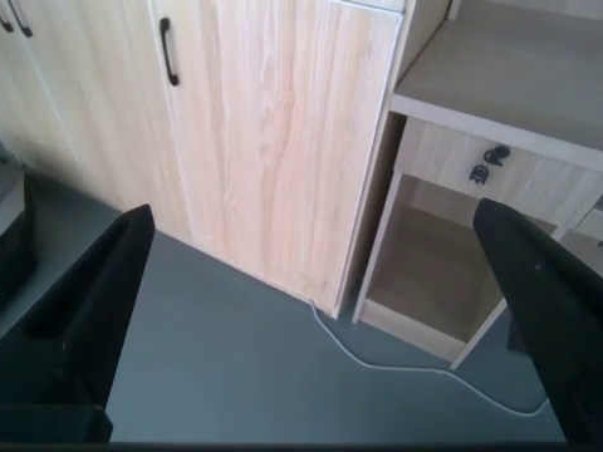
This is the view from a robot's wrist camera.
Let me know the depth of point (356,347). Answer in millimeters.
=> 1076
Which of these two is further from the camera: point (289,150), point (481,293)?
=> point (481,293)
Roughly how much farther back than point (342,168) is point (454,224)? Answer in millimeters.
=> 453
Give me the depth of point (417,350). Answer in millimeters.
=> 1088
